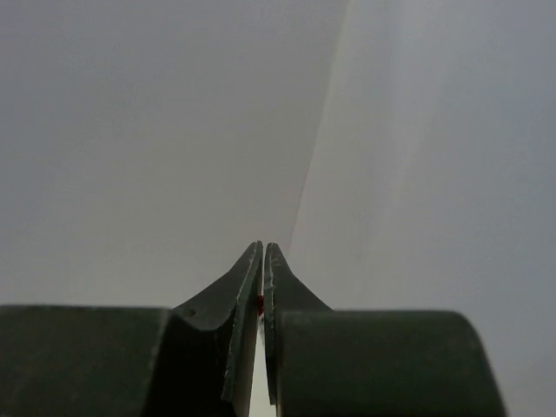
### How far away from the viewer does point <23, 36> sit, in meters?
0.425

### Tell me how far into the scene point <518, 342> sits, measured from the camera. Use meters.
0.255

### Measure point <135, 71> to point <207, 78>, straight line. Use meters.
0.100

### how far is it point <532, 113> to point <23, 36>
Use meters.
0.559

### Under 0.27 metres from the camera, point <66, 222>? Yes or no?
no

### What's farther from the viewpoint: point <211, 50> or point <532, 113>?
point <211, 50>

